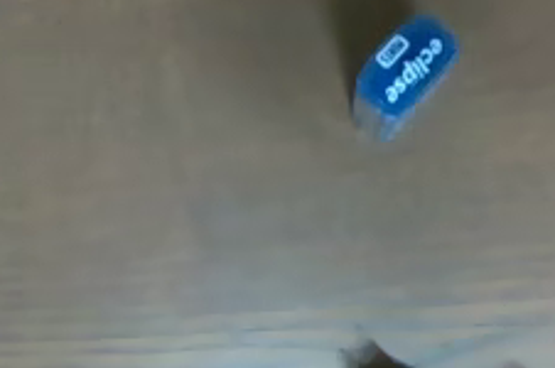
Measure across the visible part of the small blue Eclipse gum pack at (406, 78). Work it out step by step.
Actual size: about 2.4 cm
Opposite edges: (377, 51), (426, 96)
Size in the image = sqrt((426 - 377)^2 + (96 - 51)^2) = 67 px
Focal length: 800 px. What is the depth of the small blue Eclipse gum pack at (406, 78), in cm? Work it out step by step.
Depth = focal length * actual size / size in the image = 800 * 2.4 / 67 = 28.7 cm
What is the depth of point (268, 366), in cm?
34.4
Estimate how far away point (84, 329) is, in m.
0.347
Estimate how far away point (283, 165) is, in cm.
35.9
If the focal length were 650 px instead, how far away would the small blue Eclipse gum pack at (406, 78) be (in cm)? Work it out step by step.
Depth = focal length * actual size / size in the image = 650 * 2.4 / 67 = 23.3 cm
